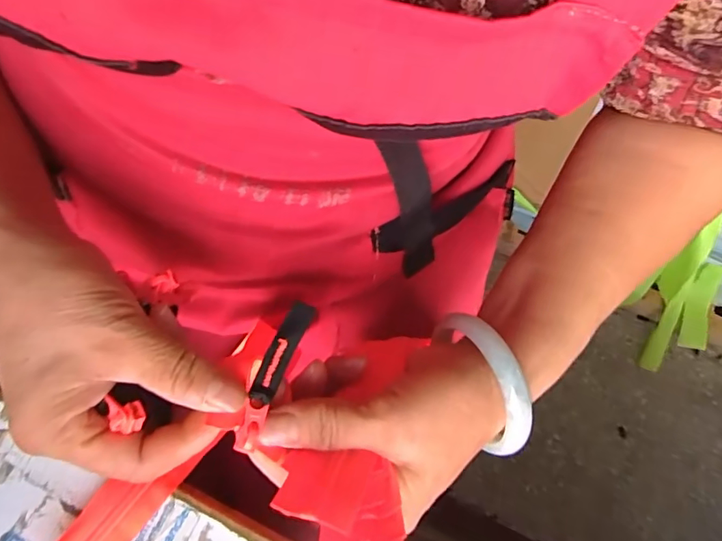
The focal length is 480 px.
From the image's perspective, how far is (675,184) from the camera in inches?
10.26

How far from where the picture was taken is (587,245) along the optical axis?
258mm

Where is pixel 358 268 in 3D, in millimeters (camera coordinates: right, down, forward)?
(-3, -2, 308)

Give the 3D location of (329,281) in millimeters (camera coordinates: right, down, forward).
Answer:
(-22, 7, 312)

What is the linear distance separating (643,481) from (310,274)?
1042 mm

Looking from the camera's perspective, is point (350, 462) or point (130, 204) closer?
point (350, 462)

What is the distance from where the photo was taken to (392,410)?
0.199 metres

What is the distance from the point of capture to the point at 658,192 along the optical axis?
0.259 meters

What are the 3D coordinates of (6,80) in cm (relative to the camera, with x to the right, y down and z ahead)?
(-20.0, -10.6, 25.8)

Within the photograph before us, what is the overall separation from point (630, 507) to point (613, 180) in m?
0.998

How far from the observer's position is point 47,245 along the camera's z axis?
0.196 meters

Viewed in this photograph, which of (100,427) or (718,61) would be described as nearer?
(100,427)

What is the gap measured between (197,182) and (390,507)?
178 mm

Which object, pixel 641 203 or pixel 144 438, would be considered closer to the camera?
pixel 144 438

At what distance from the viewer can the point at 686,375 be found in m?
1.093

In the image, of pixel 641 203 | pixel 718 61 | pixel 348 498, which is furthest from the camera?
pixel 641 203

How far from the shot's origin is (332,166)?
252 millimetres

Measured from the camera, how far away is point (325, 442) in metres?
0.207

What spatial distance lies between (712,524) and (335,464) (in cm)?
114.6

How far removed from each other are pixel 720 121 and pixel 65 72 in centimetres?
33.7

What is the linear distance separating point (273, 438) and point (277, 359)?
3.4cm

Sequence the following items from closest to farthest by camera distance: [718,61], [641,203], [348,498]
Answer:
[348,498] < [718,61] < [641,203]

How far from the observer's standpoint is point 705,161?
263 millimetres
